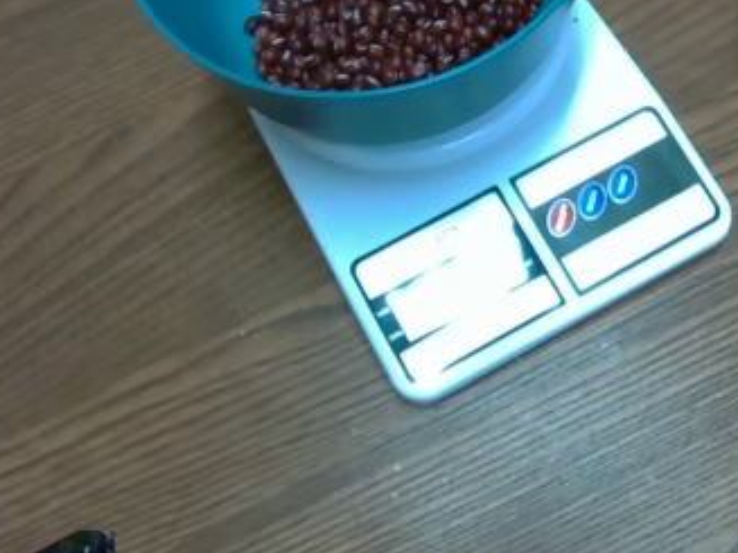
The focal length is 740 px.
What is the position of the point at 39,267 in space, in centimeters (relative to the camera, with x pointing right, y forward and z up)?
(-14.5, 35.2, 0.3)

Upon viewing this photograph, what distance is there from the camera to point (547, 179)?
29.2 centimetres

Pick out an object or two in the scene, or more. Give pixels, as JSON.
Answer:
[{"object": "bowl", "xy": [366, 75]}]

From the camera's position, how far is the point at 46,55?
39.6cm

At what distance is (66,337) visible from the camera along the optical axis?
13.26 inches

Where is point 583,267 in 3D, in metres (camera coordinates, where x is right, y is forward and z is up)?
(0.085, 0.281, 0.004)

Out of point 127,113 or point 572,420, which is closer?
point 572,420

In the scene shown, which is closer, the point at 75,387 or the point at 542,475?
the point at 542,475

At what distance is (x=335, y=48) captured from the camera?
29.9 cm

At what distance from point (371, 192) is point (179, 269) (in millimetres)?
95

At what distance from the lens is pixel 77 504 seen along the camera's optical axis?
309 millimetres

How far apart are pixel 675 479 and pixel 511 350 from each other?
0.079 meters

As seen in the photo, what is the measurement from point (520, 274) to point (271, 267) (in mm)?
109

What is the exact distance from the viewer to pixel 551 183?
0.291 m

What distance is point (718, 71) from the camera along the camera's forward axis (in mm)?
315

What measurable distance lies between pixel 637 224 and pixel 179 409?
0.660 ft

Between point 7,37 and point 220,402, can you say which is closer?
point 220,402

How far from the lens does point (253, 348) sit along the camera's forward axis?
1.038 ft
